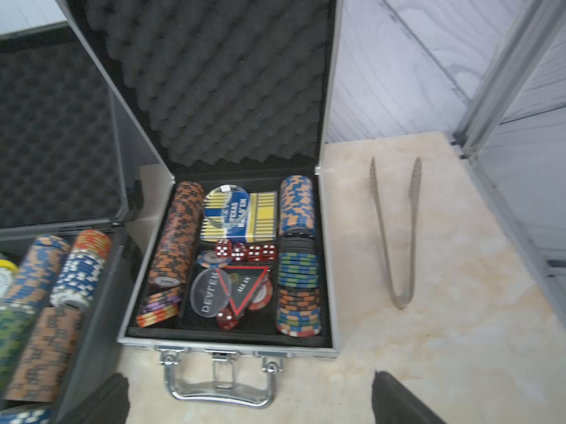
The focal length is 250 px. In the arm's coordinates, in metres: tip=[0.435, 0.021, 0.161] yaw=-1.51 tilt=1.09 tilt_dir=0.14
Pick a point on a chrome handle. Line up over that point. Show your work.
Chrome handle: at (235, 393)
Where the gripper would land: (279, 400)
Gap right in the picture ≈ -0.038 m
Gap up in the picture ≈ 0.005 m
Picture right, in the arm's axes = (cos(yaw), sin(yaw)) = (cos(-1.51), sin(-1.51)) = (0.061, -0.998)
Picture up, in the arm's axes = (-sin(yaw), cos(yaw)) = (0.998, 0.061)
Move = gap right × picture right + gap up × picture up = -0.038 × (0.061, -0.998) + 0.005 × (0.998, 0.061) = (0.003, 0.038) m
New position = tip + move = (0.435, 0.021) + (0.003, 0.038) = (0.438, 0.059) m
Distance to move = √(0.003² + 0.038²) = 0.038 m
Lined up already (within 0.02 m)? 0.038 ≥ 0.02, so no
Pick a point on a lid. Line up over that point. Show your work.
Lid: at (218, 71)
Where the gripper would land: (279, 400)
Gap right in the picture ≈ -0.036 m
Gap up in the picture ≈ 0.243 m
Picture right, in the arm's axes = (cos(yaw), sin(yaw)) = (cos(-1.51), sin(-1.51)) = (0.061, -0.998)
Picture up, in the arm's axes = (-sin(yaw), cos(yaw)) = (0.998, 0.061)
Move = gap right × picture right + gap up × picture up = -0.036 × (0.061, -0.998) + 0.243 × (0.998, 0.061) = (0.240, 0.051) m
New position = tip + move = (0.435, 0.021) + (0.240, 0.051) = (0.675, 0.072) m
Distance to move = √(0.240² + 0.051²) = 0.245 m
Lined up already (within 0.02 m)? 0.245 ≥ 0.02, so no
